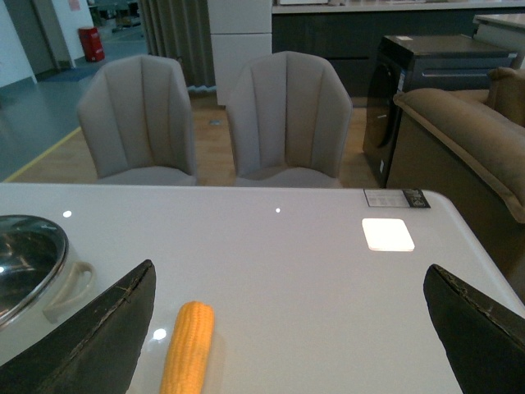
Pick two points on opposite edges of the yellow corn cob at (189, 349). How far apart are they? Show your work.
Actual span ≈ 4.8 cm
Edge pixels: (170, 345), (208, 353)
Apparent span = sqrt((208 - 170)^2 + (353 - 345)^2) = 39 px
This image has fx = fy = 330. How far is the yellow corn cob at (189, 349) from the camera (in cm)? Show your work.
Distance from the camera = focal length * actual span / apparent span = 330 * 4.8 / 39 = 40.6 cm
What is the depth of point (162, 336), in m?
0.457
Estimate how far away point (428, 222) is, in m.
0.697
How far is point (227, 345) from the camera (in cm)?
44.8
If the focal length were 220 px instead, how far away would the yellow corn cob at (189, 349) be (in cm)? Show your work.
Distance from the camera = focal length * actual span / apparent span = 220 * 4.8 / 39 = 27.1 cm
